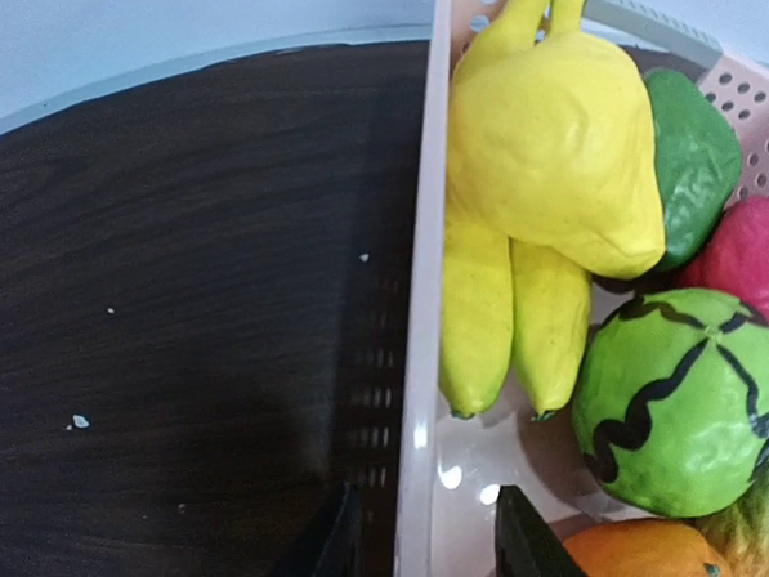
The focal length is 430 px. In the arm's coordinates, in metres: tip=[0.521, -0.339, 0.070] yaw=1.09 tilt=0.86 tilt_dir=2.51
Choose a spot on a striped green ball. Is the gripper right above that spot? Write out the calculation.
Striped green ball: at (683, 397)
Going straight down, the gripper lands at: (427, 505)
Offset right in the picture ≈ 0.065 m
Offset up in the picture ≈ 0.023 m
Picture right, in the arm's axes = (cos(yaw), sin(yaw)) = (cos(1.09), sin(1.09)) = (0.462, 0.887)
Picture up, in the arm's axes = (-sin(yaw), cos(yaw)) = (-0.887, 0.462)
Move = offset right × picture right + offset up × picture up = 0.065 × (0.462, 0.887) + 0.023 × (-0.887, 0.462) = (0.010, 0.068) m
New position = tip + move = (0.521, -0.339) + (0.010, 0.068) = (0.531, -0.271) m
Distance to move = √(0.010² + 0.068²) = 0.069 m
Lined up (within 0.02 m)? 0.069 ≥ 0.02, so no
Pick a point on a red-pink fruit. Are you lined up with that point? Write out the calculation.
Red-pink fruit: at (767, 255)
Going straight down, the gripper lands at: (427, 505)
Offset right in the picture ≈ 0.132 m
Offset up in the picture ≈ 0.074 m
Picture right, in the arm's axes = (cos(yaw), sin(yaw)) = (cos(1.09), sin(1.09)) = (0.462, 0.887)
Picture up, in the arm's axes = (-sin(yaw), cos(yaw)) = (-0.887, 0.462)
Move = offset right × picture right + offset up × picture up = 0.132 × (0.462, 0.887) + 0.074 × (-0.887, 0.462) = (-0.005, 0.151) m
New position = tip + move = (0.521, -0.339) + (-0.005, 0.151) = (0.516, -0.188) m
Distance to move = √((-0.005)² + 0.151²) = 0.151 m
Lined up (within 0.02 m)? 0.151 ≥ 0.02, so no
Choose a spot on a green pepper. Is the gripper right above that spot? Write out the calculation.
Green pepper: at (696, 152)
Going straight down, the gripper lands at: (427, 505)
Offset right in the picture ≈ 0.108 m
Offset up in the picture ≈ 0.119 m
Picture right, in the arm's axes = (cos(yaw), sin(yaw)) = (cos(1.09), sin(1.09)) = (0.462, 0.887)
Picture up, in the arm's axes = (-sin(yaw), cos(yaw)) = (-0.887, 0.462)
Move = offset right × picture right + offset up × picture up = 0.108 × (0.462, 0.887) + 0.119 × (-0.887, 0.462) = (-0.056, 0.151) m
New position = tip + move = (0.521, -0.339) + (-0.056, 0.151) = (0.465, -0.188) m
Distance to move = √((-0.056)² + 0.151²) = 0.161 m
Lined up (within 0.02 m)? 0.161 ≥ 0.02, so no
